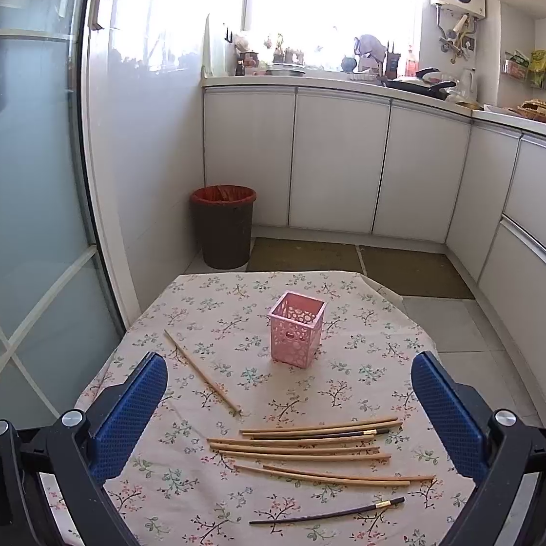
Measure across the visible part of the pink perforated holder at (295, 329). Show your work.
Actual span: about 12.2 cm
Edges: (288, 363), (300, 294)
Apparent span = sqrt((300 - 288)^2 + (363 - 294)^2) = 70 px
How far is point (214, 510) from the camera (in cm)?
27.8
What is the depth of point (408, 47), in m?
1.383
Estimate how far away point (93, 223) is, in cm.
42.9
